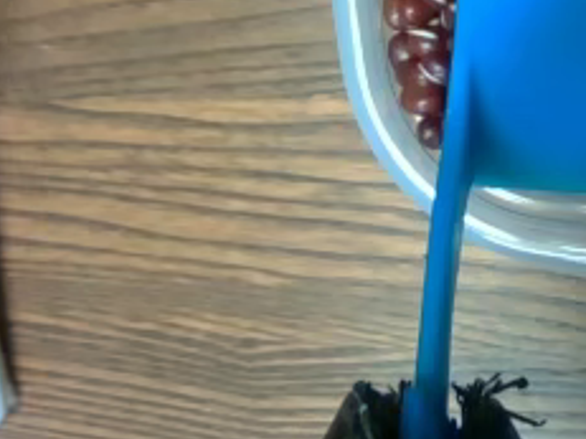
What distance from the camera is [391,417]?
0.085m

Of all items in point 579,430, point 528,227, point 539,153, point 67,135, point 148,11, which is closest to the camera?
point 539,153

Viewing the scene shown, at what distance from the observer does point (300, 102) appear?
231mm

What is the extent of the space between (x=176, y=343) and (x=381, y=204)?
0.084 metres

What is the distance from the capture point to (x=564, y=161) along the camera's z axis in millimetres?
109

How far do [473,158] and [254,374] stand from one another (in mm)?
167

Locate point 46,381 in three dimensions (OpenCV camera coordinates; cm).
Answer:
(-7.9, 5.3, 29.8)

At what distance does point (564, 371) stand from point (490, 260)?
0.037 metres

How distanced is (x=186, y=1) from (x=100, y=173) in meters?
0.062

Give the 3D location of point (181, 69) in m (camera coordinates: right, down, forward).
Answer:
(-0.031, -0.043, 0.244)

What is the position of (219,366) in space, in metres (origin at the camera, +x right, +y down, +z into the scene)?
(-0.021, 0.045, 0.267)

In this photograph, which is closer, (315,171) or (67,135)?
(315,171)

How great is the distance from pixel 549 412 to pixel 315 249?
80 millimetres

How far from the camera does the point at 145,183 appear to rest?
0.853 ft

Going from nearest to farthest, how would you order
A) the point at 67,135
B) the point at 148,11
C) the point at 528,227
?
1. the point at 528,227
2. the point at 148,11
3. the point at 67,135

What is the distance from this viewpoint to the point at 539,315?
8.58 inches

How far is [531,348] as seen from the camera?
0.221 meters

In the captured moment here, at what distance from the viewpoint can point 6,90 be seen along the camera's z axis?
27.2 centimetres

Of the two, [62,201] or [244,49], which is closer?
[244,49]

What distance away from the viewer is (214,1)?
0.234m

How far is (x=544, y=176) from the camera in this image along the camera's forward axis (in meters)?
0.111

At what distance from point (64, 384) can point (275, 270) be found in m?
0.091

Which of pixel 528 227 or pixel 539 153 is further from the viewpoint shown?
pixel 528 227
